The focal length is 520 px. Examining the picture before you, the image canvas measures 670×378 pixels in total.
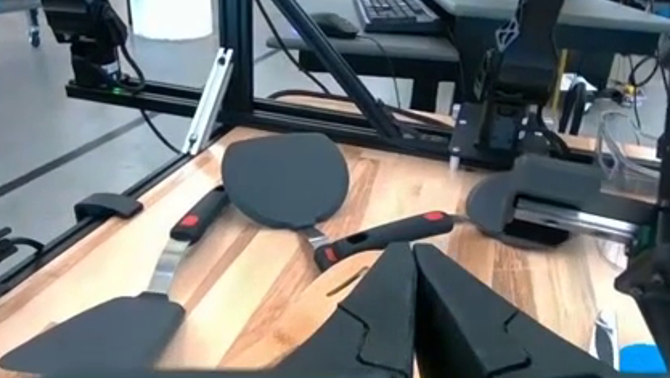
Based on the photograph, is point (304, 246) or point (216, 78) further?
point (216, 78)

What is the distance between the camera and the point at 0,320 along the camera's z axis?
0.387 m

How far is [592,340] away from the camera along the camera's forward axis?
1.282 ft

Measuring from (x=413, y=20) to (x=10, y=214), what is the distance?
1.838m

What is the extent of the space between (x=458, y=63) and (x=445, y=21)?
126mm

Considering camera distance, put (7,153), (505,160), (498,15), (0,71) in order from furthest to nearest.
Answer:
(0,71) → (7,153) → (498,15) → (505,160)

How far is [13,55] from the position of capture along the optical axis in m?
4.088

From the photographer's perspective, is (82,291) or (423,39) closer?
(82,291)

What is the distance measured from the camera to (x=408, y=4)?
1.183 meters

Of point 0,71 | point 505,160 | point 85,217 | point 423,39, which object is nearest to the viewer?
point 85,217

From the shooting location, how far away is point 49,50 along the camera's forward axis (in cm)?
423.2

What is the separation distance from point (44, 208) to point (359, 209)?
1.994 m

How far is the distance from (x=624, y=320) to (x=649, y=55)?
740 millimetres

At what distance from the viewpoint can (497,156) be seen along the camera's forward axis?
0.646 metres

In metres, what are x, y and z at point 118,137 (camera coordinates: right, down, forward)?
(-1.139, -0.274, 2.820)

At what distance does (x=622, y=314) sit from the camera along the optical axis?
418 mm

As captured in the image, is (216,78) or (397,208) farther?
(216,78)

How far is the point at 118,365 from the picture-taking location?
0.305 m

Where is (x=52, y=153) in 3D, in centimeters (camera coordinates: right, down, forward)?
(-137.3, -17.4, 262.0)

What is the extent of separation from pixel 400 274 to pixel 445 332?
14mm

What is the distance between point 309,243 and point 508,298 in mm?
183

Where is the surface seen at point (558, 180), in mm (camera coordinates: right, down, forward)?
(87, -3, 198)

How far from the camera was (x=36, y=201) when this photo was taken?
86.82 inches
